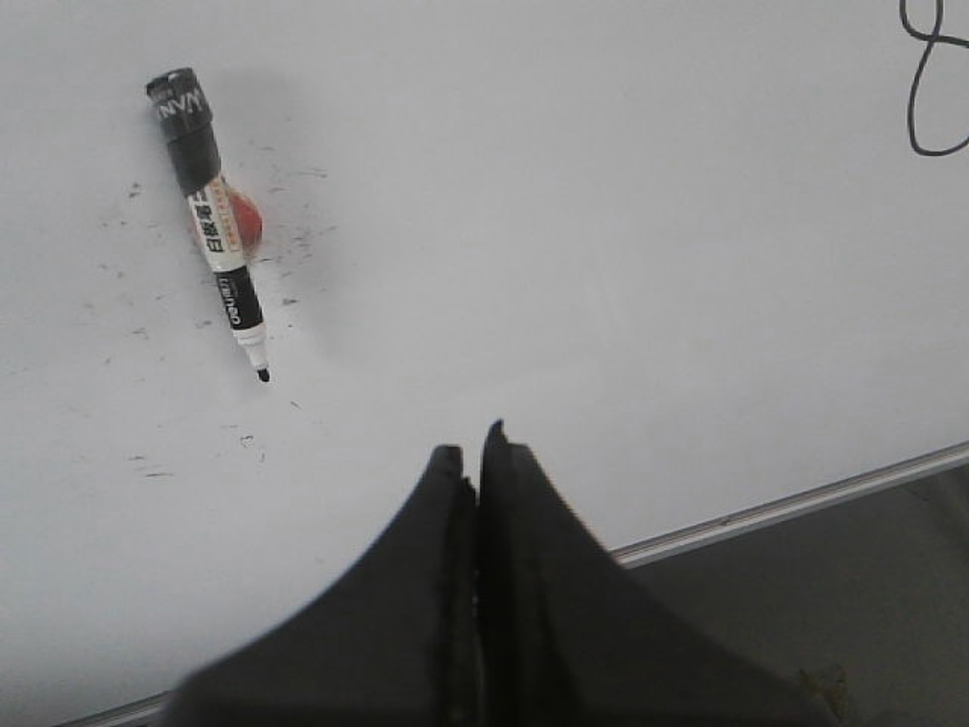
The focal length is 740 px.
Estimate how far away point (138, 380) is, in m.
0.356
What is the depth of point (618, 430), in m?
0.432
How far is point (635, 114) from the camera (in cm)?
35.6
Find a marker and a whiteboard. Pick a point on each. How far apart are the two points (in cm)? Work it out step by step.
Marker: pixel (176, 94), depth ≈ 28.6 cm
Whiteboard: pixel (647, 234), depth ≈ 38.4 cm
Offset across the image ≈ 20.6 cm
Depth offset = 38.4 − 28.6 = 9.8 cm
Total distance = √(offset across the image² + depth offset²) = √(20.6² + 9.8²) = 22.8 cm
